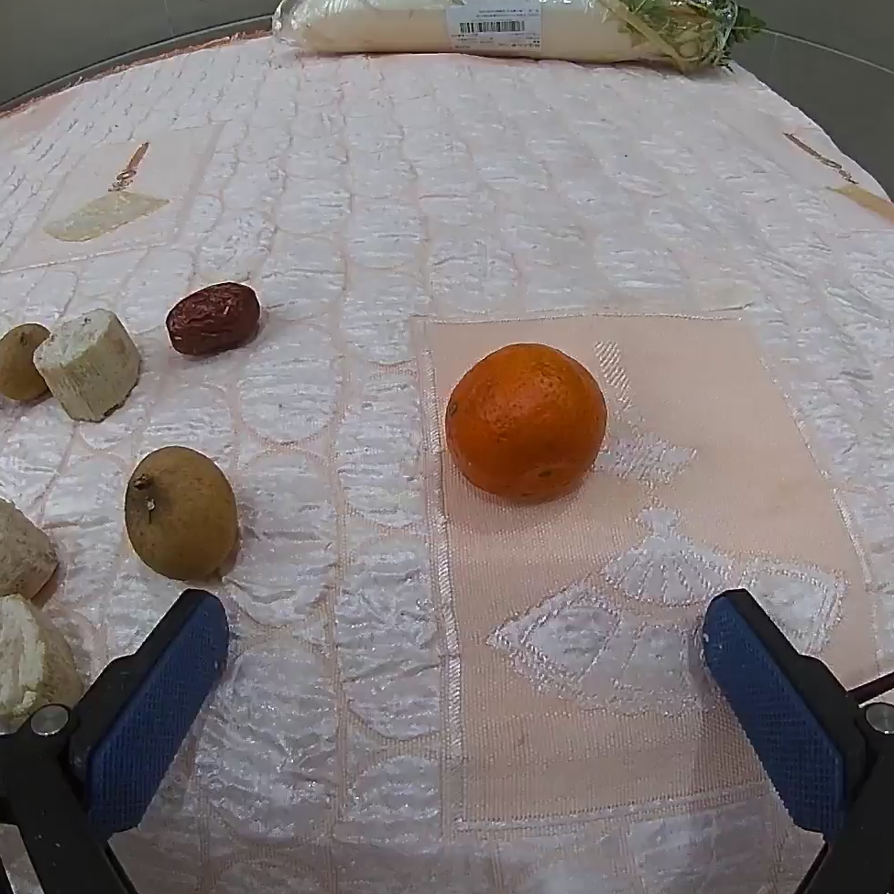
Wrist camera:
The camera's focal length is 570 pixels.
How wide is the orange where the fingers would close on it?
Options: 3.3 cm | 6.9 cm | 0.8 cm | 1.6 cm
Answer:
3.3 cm
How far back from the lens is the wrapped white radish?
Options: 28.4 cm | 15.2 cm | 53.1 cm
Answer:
28.4 cm
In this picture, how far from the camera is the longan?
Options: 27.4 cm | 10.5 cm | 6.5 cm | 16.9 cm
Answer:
10.5 cm
